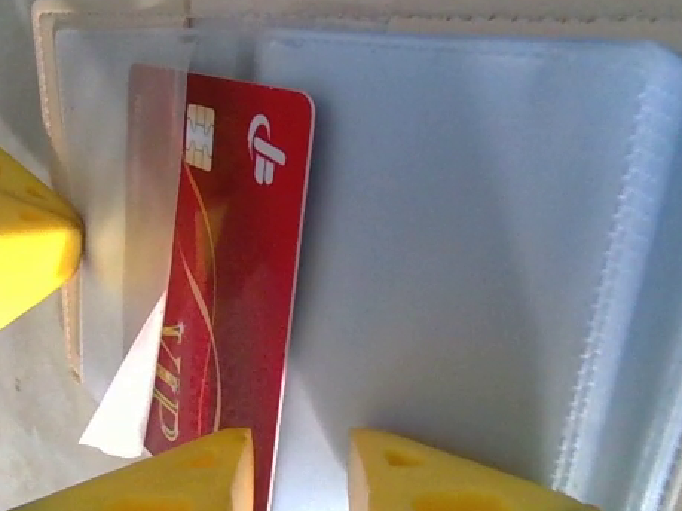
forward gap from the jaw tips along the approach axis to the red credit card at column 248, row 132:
2.4 centimeters
